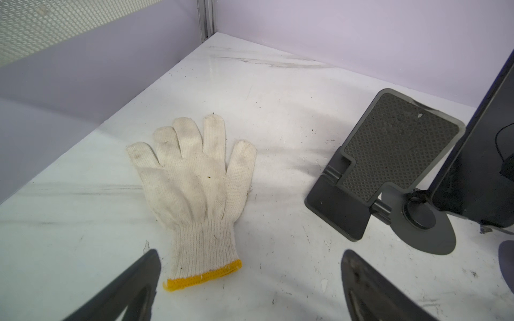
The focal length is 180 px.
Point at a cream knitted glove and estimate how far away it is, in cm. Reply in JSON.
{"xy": [195, 194], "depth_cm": 20.9}
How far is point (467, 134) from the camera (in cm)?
15.1
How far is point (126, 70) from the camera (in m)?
0.330
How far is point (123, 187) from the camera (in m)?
0.215
